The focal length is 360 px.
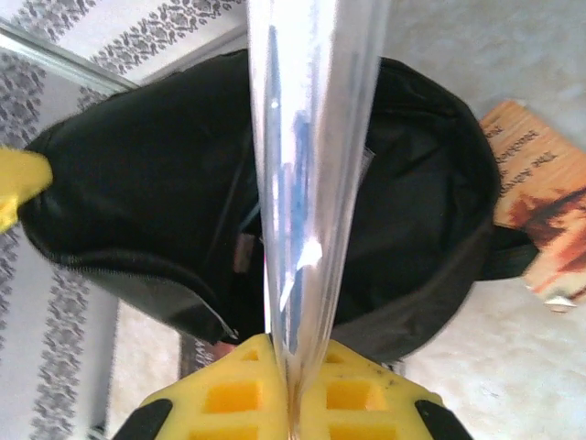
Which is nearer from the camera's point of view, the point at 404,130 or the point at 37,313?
the point at 404,130

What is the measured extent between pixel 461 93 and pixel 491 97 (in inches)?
1.18

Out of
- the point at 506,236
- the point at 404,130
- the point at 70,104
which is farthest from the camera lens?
the point at 70,104

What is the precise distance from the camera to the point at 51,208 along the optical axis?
8.17 inches

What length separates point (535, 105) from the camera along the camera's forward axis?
33.8 centimetres

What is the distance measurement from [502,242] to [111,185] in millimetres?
314

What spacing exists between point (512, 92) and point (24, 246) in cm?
79.4

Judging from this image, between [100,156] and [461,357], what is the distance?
13.92 inches

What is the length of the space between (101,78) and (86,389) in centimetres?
65.0

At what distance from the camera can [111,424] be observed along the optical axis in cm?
68.3

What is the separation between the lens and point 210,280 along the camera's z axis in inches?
11.22

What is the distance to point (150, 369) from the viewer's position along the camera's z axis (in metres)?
0.63

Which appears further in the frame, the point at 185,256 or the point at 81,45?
the point at 81,45

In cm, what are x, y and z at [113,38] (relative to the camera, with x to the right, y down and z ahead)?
(-33.5, -34.7, 66.6)

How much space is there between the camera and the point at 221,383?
0.07 m

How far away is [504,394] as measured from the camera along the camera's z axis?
319 mm

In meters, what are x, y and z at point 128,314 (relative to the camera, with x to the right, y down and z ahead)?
(-0.322, 0.178, 0.700)

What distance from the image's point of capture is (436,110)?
1.122ft

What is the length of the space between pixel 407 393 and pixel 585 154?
33.0 cm

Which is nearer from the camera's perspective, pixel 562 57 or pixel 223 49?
pixel 562 57

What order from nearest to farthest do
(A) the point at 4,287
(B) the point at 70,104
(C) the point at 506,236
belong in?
(C) the point at 506,236 < (A) the point at 4,287 < (B) the point at 70,104

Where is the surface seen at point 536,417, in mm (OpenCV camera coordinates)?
(207, 165, 304)

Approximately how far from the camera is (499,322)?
0.33 metres
